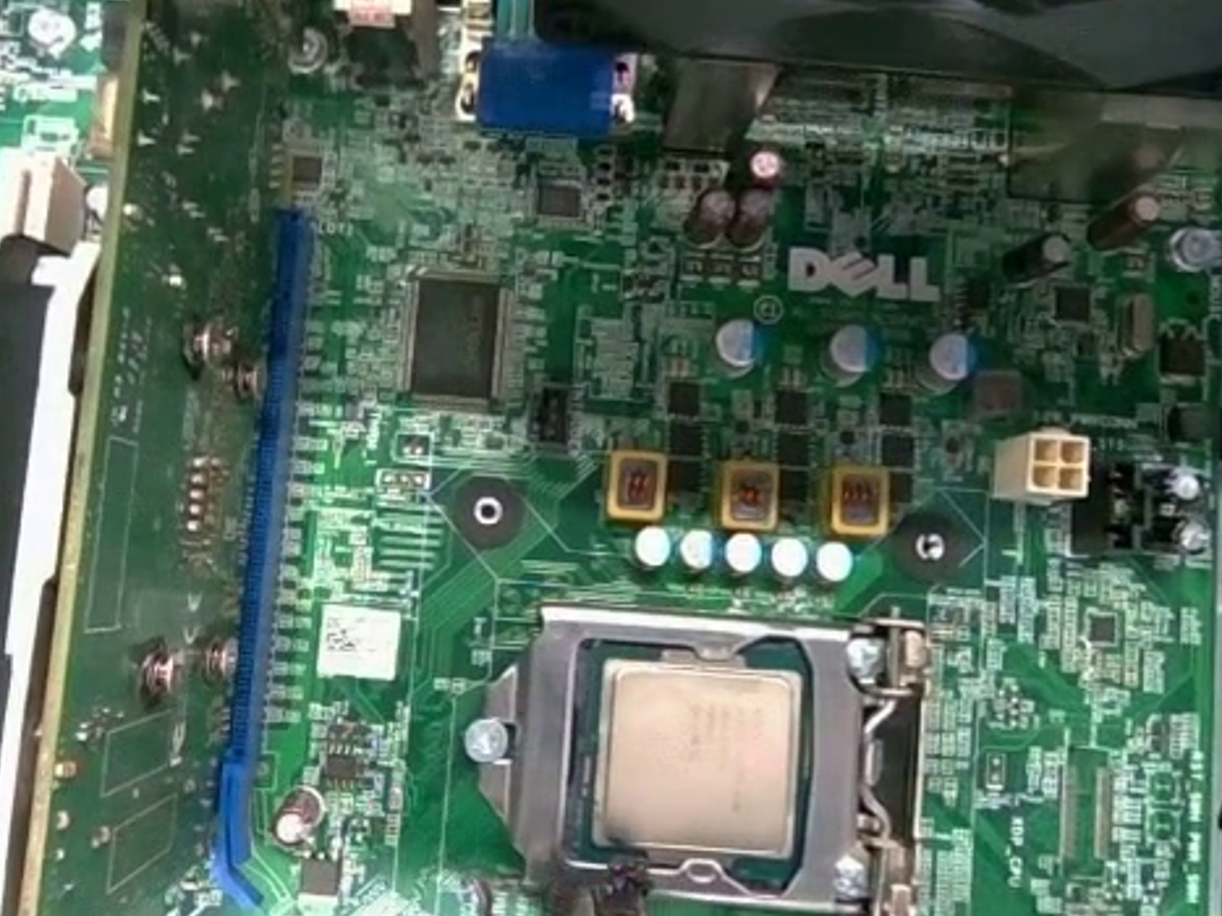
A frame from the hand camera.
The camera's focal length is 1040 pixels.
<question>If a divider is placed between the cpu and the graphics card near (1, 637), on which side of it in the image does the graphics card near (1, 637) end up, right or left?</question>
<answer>left</answer>
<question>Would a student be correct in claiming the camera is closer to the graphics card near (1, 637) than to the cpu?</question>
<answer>yes</answer>
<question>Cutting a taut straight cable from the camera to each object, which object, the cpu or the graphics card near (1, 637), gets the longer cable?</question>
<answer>the cpu</answer>
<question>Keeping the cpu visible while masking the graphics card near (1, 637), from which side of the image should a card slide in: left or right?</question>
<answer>left</answer>
